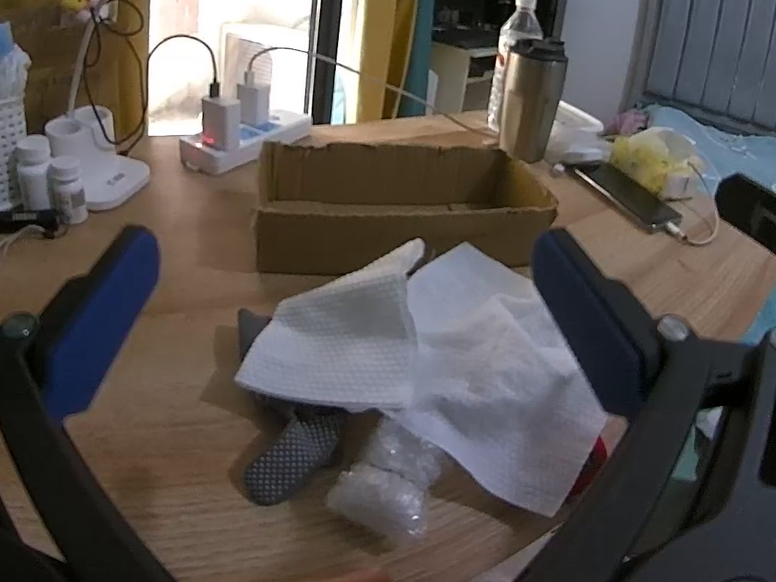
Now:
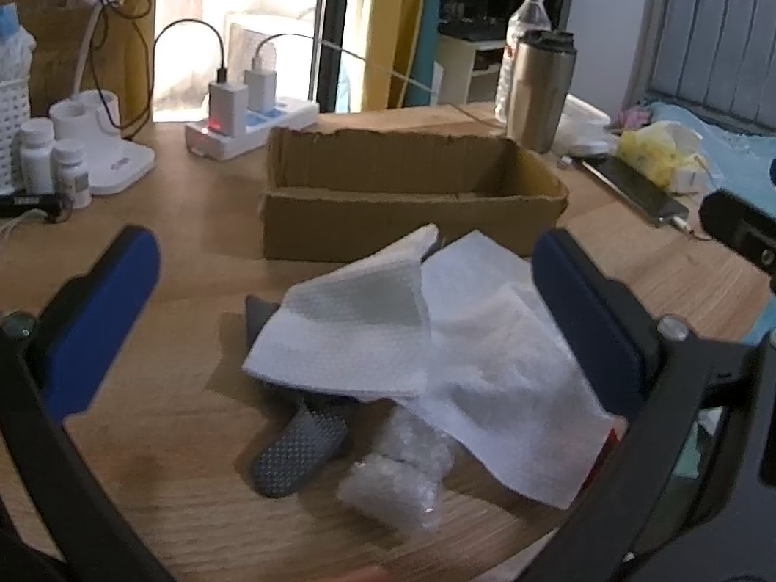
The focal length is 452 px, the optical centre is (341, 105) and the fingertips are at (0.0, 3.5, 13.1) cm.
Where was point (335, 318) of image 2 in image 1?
[325, 331]
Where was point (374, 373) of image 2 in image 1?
[362, 385]
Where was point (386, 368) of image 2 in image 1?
[374, 380]
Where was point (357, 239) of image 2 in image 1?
[348, 253]
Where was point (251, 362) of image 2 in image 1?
[243, 375]
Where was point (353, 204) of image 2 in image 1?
[343, 218]
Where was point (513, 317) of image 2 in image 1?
[499, 329]
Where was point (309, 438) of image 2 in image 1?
[299, 448]
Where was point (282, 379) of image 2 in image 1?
[273, 391]
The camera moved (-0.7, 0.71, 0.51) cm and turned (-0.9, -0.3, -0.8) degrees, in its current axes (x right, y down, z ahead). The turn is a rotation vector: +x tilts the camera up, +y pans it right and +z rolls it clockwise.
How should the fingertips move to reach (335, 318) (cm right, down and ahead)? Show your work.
In image 1: (325, 331)
Lens distortion: too large to triangulate
Estimated depth ≈ 24.7 cm
Right of the camera ≈ -0.4 cm
Down from the camera ≈ 12.6 cm
From the fingertips = (right, down, depth) - fingertips = (-0.4, 12.6, 24.7) - (0.0, 3.5, 13.1) = (-0.4, 9.1, 11.6) cm
Between the fingers? no
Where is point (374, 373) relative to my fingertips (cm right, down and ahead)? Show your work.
In image 1: (362, 385)
Lens distortion: too large to triangulate
Estimated depth ≈ 20.3 cm
Right of the camera ≈ 1.7 cm
Down from the camera ≈ 13.8 cm
From the fingertips = (right, down, depth) - fingertips = (1.7, 13.8, 20.3) - (0.0, 3.5, 13.1) = (1.7, 10.3, 7.2) cm
Between the fingers? no
